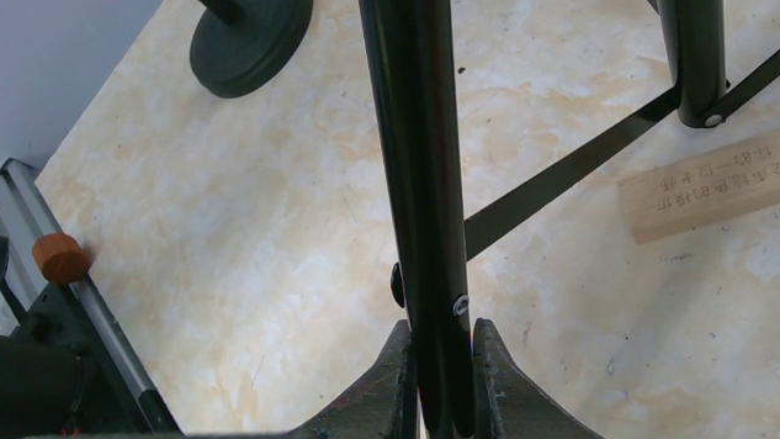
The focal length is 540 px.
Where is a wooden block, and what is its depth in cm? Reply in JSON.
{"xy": [765, 170], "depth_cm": 19.8}
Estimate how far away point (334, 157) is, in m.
0.32
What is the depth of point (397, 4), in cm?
6.5
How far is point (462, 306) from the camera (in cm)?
9.9
